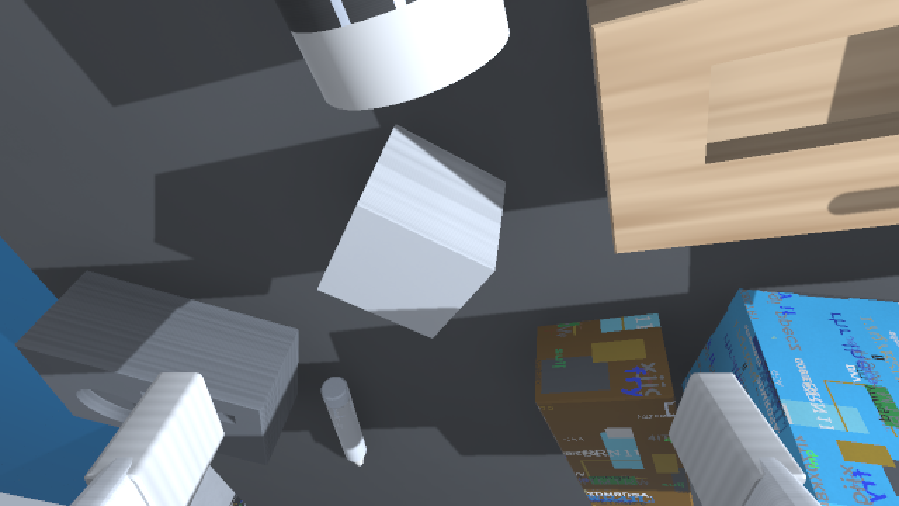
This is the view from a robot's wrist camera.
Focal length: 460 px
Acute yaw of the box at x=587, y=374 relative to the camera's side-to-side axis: 67°
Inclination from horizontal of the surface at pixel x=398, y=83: 9°
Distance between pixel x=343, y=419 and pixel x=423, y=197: 184 mm
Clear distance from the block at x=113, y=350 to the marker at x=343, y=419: 16 mm
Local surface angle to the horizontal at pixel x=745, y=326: 89°
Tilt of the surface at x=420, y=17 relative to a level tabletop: 29°
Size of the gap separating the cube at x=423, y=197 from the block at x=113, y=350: 92 mm
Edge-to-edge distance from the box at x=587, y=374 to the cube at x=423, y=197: 52 mm
